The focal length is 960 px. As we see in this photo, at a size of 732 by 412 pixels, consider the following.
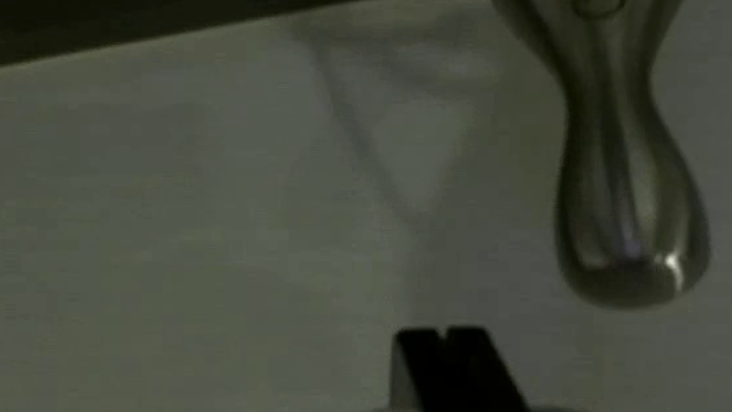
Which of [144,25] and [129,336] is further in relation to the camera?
[144,25]

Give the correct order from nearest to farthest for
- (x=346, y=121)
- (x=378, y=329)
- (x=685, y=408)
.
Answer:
(x=685, y=408), (x=378, y=329), (x=346, y=121)

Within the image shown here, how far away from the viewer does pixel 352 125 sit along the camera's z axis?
35.3 centimetres

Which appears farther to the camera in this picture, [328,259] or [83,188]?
[83,188]

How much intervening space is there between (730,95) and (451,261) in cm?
10.4

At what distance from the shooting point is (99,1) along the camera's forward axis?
1.234ft

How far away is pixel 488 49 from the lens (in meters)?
0.35

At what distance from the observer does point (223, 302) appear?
0.34m

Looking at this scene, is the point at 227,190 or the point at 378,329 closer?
the point at 378,329

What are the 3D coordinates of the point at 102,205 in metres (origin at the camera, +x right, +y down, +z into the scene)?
(-0.101, 0.000, 0.365)

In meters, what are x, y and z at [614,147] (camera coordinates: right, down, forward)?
(0.047, -0.011, 0.192)

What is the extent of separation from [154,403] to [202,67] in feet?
0.42

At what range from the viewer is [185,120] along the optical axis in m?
0.37

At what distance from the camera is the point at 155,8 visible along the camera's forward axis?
372 millimetres

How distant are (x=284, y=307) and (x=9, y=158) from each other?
13.2 centimetres

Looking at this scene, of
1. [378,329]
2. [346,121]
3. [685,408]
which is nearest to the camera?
[685,408]

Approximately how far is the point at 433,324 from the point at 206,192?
0.10 metres

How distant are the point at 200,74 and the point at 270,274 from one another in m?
0.08

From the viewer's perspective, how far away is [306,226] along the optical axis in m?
0.35

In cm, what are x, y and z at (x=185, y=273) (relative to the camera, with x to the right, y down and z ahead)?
(-6.7, 2.5, 35.1)

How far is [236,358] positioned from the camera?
338 millimetres

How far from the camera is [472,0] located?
1.169 feet

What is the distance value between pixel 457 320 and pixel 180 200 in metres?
0.11
